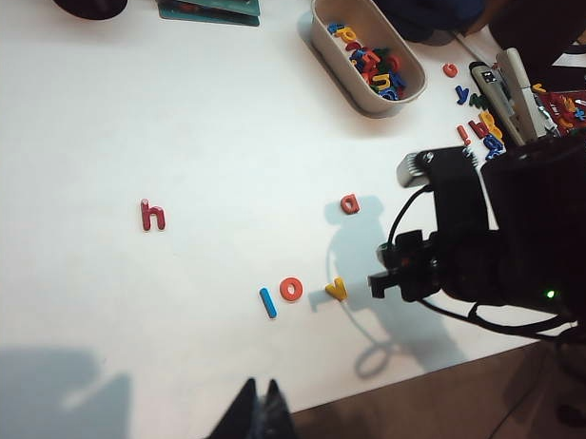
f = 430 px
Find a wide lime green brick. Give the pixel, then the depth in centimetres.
Not found
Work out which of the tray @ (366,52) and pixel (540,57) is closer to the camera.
The tray @ (366,52)
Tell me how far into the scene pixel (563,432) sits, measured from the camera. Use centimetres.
~129.7 centimeters
